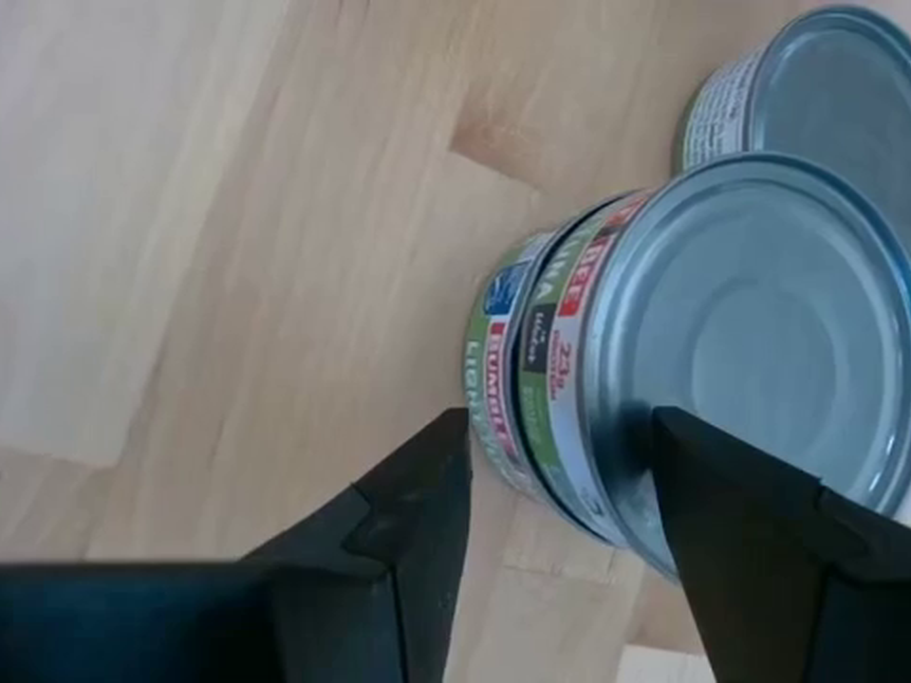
- what correction lines the end effector up with the single silver-topped tin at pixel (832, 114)? horizontal and vertical
Answer in inches.
- Right 3.2 in; up 2.1 in
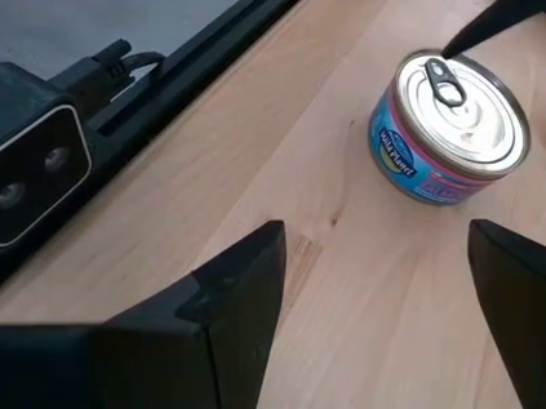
- what correction lines the end effector up with the pull-tab tin at pixel (452, 128)? horizontal and vertical
Answer in inches.
- Right 2.0 in; up 0.0 in
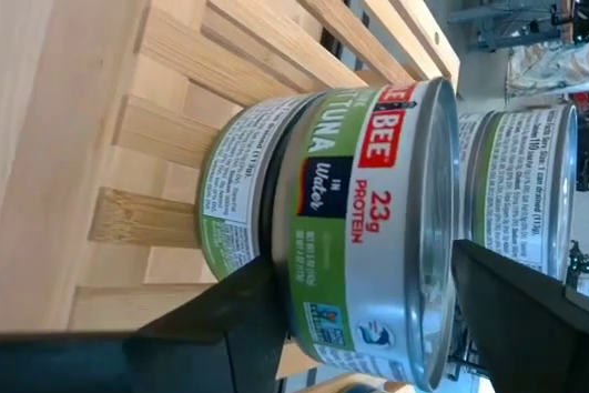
- what correction lines the end effector up with the stacked tins at pixel (346, 222)? horizontal and vertical
Answer in inches.
- Left 0.3 in; up 0.8 in
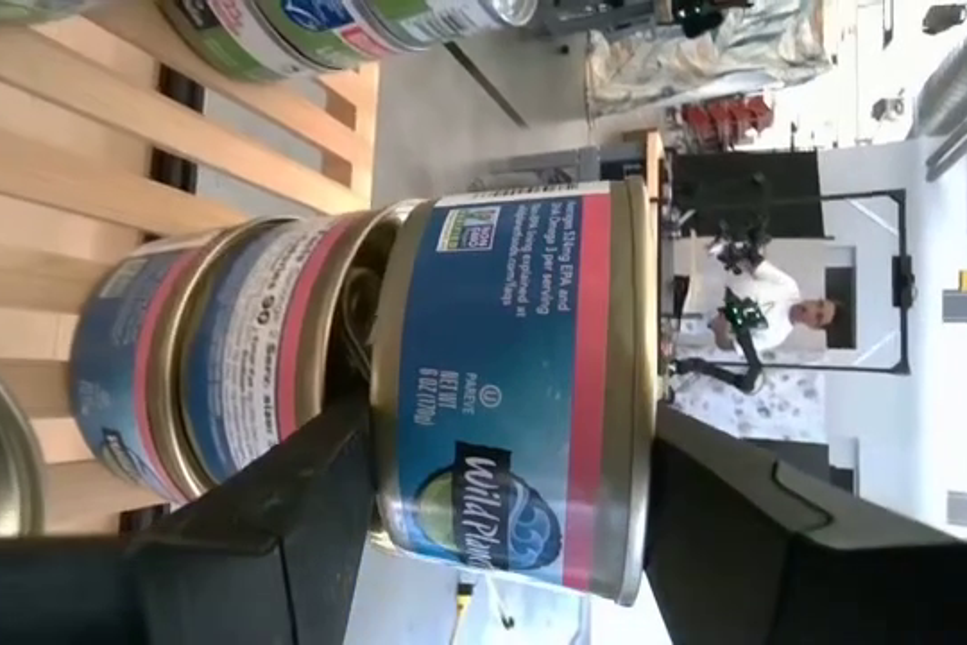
- what correction lines the end effector up with the blue tin at pixel (509, 387)? horizontal and vertical
Answer in inches.
- Right 0.1 in; up 0.6 in
